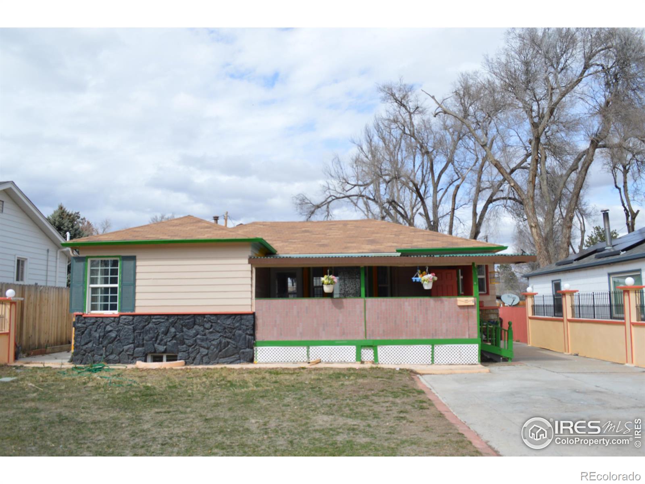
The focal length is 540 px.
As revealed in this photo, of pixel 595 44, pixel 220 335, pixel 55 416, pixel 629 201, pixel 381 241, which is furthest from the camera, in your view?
pixel 629 201

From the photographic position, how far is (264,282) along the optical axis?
15.0m

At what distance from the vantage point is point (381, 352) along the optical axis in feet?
41.5

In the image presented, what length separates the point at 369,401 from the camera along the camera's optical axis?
8.26m

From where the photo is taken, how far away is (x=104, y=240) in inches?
499

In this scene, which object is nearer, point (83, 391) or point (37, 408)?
point (37, 408)

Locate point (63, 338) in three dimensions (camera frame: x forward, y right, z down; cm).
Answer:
(1652, -792, 294)

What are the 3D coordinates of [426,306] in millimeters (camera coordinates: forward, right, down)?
(12711, 2455, 1524)

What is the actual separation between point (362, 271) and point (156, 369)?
5080mm

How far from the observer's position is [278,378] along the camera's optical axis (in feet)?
34.4

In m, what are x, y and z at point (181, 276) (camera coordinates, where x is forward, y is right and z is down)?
(12.75, -3.33, 0.80)

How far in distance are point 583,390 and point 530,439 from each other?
3670 millimetres

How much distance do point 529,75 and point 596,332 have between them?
14.8 m

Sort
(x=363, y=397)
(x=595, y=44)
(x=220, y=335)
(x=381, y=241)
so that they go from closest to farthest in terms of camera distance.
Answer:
(x=363, y=397), (x=220, y=335), (x=381, y=241), (x=595, y=44)

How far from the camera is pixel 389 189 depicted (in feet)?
107

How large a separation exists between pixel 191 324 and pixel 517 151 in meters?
20.9

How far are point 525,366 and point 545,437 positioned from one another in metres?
7.00

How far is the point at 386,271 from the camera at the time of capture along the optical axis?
51.8 feet

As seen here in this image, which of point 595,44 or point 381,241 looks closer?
point 381,241

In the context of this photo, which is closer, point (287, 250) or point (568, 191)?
point (287, 250)

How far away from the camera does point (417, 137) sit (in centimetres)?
3262

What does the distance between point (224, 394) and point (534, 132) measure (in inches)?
838

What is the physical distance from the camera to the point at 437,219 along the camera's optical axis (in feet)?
108
